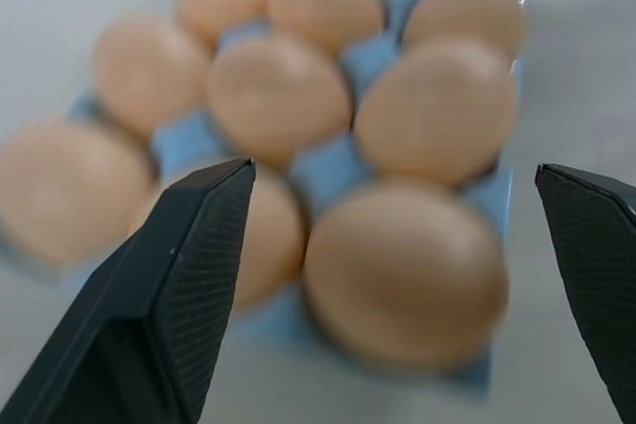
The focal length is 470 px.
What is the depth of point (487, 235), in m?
0.099
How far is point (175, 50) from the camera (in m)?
0.156
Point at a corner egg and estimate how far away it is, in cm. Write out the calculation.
Location: (405, 277)
Edge pixels: (310, 245), (504, 304)
Apparent span = sqrt((504 - 310)**2 + (304 - 245)**2) = 203 px
Actual span ~ 4.2 cm
Distance from the camera = focal length * actual span / apparent span = 470 * 4.2 / 203 = 9.7 cm
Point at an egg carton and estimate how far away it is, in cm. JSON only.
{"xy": [334, 173], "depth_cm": 12.8}
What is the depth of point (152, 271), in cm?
6.0
